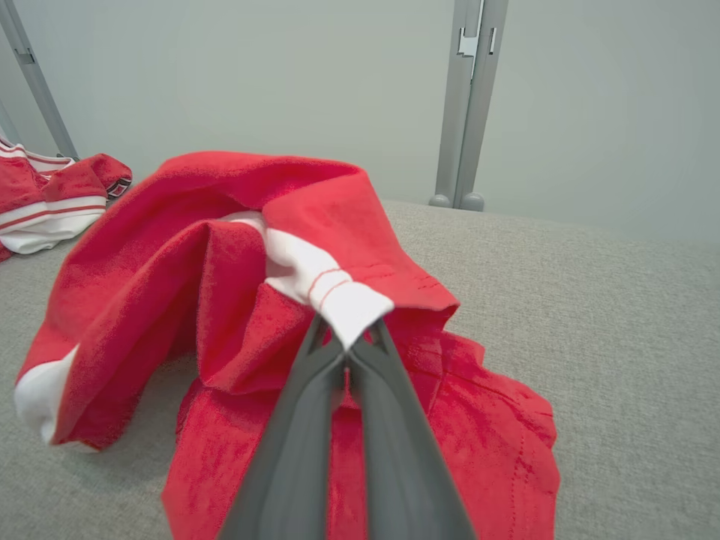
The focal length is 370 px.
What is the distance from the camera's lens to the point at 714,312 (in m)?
0.254

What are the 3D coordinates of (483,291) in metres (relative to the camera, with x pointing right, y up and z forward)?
(0.086, -0.015, 0.264)

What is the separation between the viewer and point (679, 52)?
0.476 metres

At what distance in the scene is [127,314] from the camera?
0.419 feet

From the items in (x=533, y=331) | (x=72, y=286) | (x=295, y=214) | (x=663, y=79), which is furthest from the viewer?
(x=663, y=79)

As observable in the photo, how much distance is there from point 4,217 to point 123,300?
27.1cm

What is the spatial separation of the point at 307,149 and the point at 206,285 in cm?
61.5

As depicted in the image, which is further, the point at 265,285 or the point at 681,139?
the point at 681,139

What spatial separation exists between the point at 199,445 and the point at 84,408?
0.049m

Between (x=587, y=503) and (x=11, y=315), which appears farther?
(x=11, y=315)

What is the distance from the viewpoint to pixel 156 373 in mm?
206

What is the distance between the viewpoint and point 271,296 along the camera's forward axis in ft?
0.400

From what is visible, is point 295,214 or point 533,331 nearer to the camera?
point 295,214

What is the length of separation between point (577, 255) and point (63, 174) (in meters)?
0.464

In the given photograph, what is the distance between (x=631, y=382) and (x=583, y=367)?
0.024m

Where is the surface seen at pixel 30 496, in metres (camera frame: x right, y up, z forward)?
(-0.156, -0.108, 0.157)

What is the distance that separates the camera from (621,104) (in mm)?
528

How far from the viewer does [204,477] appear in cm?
12.9

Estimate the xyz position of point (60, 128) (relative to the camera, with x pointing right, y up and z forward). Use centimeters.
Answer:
(-74.9, 35.6, 85.0)

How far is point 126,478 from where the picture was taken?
0.163 meters

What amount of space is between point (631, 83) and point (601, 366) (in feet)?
1.600

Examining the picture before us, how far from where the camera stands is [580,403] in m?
0.195

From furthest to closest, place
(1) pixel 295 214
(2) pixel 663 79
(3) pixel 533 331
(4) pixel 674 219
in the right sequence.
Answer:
(4) pixel 674 219
(2) pixel 663 79
(3) pixel 533 331
(1) pixel 295 214
